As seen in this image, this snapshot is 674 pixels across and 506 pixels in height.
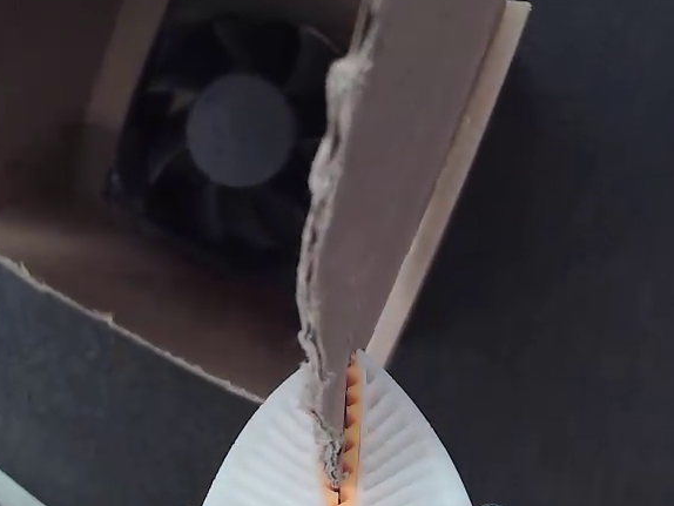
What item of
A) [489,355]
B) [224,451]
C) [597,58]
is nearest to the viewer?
[597,58]

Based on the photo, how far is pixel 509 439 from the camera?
250 millimetres

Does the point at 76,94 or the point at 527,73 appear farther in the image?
the point at 76,94

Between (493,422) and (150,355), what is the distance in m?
0.15

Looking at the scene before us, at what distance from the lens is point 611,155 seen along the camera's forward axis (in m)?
0.23

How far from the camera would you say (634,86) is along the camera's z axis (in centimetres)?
22.0

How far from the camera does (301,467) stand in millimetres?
113

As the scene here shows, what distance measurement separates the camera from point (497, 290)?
0.797 feet

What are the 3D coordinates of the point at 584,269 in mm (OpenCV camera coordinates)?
(95, 6, 234)

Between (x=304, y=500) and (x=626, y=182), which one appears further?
(x=626, y=182)

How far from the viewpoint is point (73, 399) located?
297 mm

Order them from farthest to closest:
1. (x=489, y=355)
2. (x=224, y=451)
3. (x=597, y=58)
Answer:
(x=224, y=451)
(x=489, y=355)
(x=597, y=58)

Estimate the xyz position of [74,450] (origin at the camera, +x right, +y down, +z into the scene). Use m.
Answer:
(-0.139, 0.104, 0.302)

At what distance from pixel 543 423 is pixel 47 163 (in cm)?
23.6

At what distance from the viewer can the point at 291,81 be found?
22.8 centimetres

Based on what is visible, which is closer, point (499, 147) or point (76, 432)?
point (499, 147)

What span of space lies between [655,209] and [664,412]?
0.281 feet

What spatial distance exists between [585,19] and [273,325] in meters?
0.17

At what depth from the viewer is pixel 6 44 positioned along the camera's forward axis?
0.20 m

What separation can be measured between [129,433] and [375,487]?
216 millimetres

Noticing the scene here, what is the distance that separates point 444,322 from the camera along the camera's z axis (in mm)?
249

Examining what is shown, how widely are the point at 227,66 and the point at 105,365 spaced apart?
6.03 inches

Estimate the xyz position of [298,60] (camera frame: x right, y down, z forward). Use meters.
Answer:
(-0.014, -0.070, 0.227)
